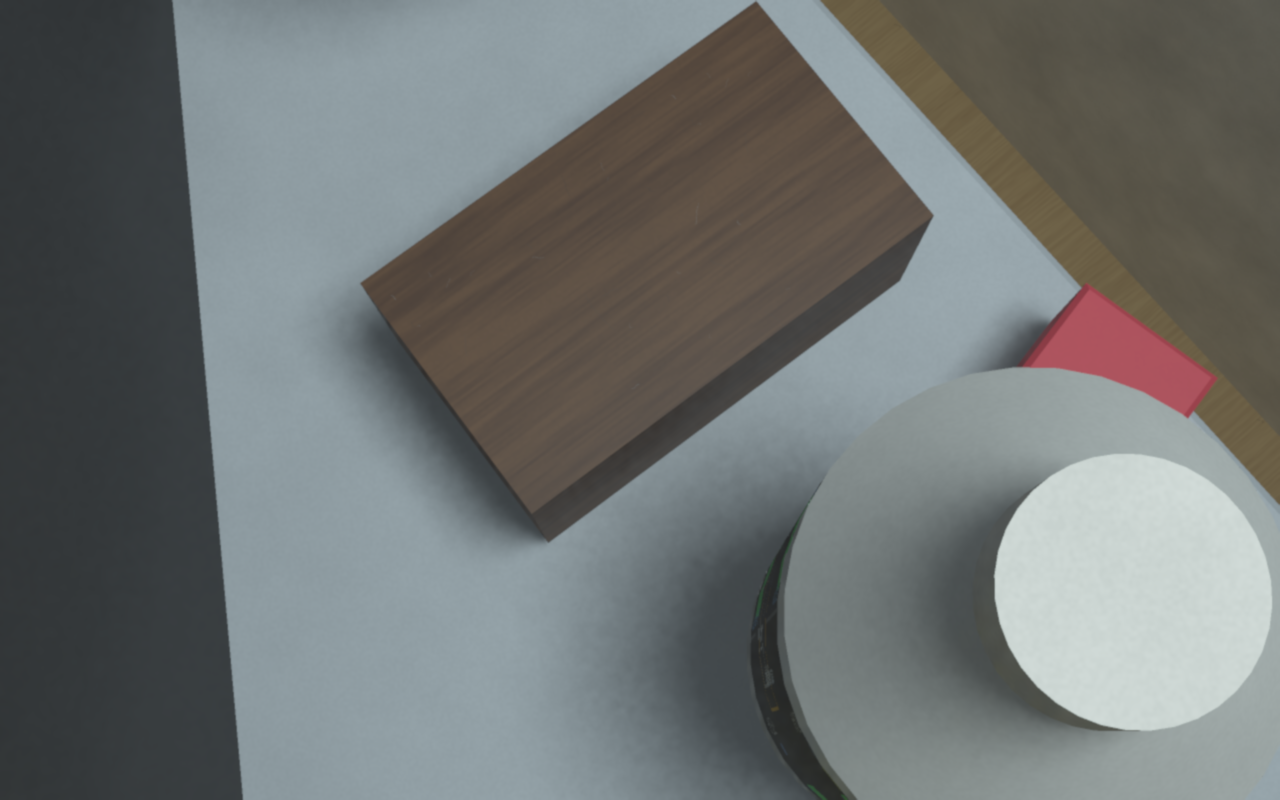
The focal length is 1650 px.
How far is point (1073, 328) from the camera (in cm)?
30.1
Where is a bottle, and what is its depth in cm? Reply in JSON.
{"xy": [1024, 605], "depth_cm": 17.9}
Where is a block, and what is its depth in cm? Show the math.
Position in the image: (651, 269)
Edges: (453, 413), (851, 116)
Span in the image = √((851 − 453)² + (413 − 116)²) = 497 px
Real span ≈ 8.9 cm
Distance = focal length × real span / span in the image = 1650 × 8.9 / 497 = 29.5 cm
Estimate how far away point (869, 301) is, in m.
0.33
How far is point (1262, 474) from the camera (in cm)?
111.8
